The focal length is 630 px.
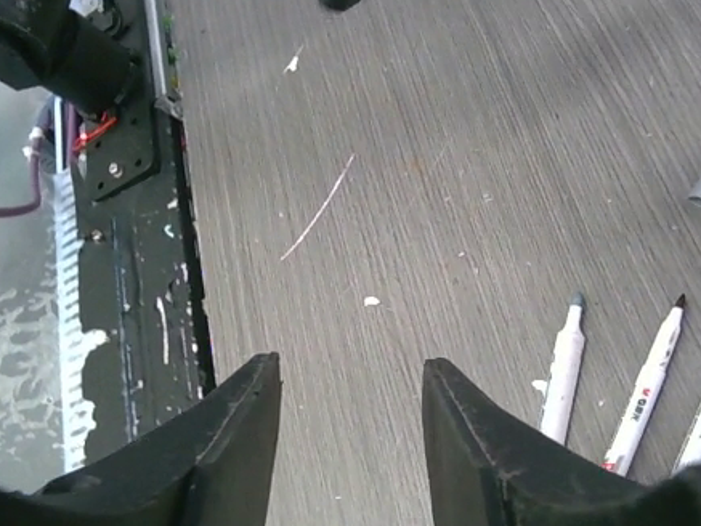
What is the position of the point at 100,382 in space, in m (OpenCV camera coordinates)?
(-0.175, 0.084, 0.439)

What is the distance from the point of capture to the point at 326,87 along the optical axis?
42.4 cm

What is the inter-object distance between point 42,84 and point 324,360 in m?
0.304

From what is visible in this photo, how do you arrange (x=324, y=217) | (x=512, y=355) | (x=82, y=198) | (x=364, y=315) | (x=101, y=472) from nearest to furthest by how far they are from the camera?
1. (x=101, y=472)
2. (x=512, y=355)
3. (x=364, y=315)
4. (x=324, y=217)
5. (x=82, y=198)

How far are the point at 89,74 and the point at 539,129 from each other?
33.7cm

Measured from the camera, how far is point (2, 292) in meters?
0.529

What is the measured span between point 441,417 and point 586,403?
205mm

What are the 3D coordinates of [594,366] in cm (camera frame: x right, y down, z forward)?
(11.3, 4.8, 28.8)

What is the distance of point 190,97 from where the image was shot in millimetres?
490

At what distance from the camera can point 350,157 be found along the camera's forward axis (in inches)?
15.56

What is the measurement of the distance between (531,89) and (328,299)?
164 mm

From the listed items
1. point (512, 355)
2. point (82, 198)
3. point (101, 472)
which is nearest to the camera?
point (101, 472)

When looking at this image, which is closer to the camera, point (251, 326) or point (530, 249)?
point (530, 249)

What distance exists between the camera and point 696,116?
0.985 feet

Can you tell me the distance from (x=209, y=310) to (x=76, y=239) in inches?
6.26

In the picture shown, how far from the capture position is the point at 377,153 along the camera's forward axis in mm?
385

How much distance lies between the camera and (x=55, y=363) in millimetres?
469

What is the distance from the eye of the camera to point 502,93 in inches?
14.02

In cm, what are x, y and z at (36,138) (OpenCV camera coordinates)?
(-27.9, -11.0, 56.5)

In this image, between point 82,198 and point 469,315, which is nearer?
point 469,315

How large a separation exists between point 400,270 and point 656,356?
0.459 feet

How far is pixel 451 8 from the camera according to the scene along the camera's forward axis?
392 millimetres

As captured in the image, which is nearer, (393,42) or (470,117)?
(470,117)
